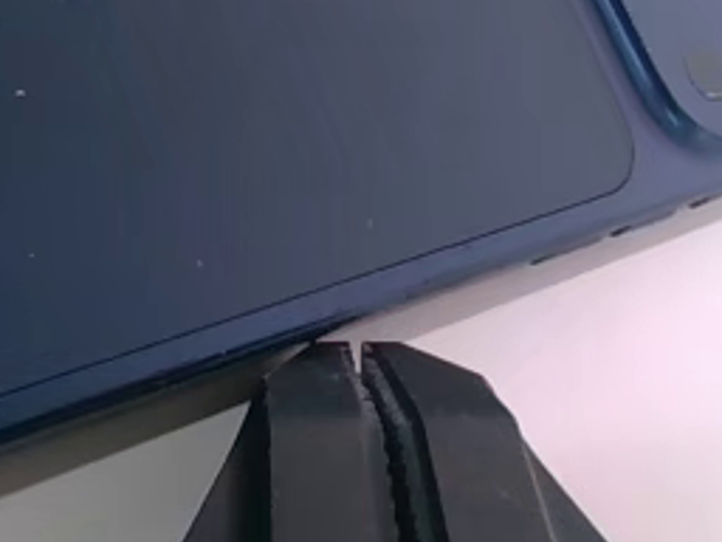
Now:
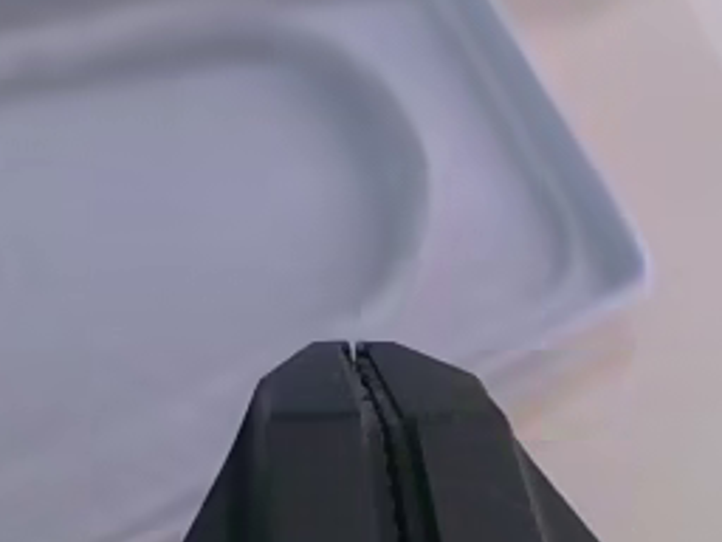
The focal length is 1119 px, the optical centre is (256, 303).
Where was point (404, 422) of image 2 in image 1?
on the gripper
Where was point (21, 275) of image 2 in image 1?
out of view
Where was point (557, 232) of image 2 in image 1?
out of view
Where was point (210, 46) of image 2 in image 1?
out of view
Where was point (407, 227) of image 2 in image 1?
out of view
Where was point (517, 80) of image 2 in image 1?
out of view
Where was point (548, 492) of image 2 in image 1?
on the gripper
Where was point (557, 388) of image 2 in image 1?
out of view
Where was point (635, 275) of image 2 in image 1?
out of view
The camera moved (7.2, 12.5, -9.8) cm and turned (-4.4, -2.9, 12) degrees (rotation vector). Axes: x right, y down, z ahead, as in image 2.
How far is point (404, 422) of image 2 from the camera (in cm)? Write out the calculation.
Match in image 1: it moves with the camera, so can't triangulate
Depth by eye: about 7.8 cm
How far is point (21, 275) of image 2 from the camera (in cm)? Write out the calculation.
Match in image 1: out of view, so can't triangulate
Depth by eye: about 15.9 cm
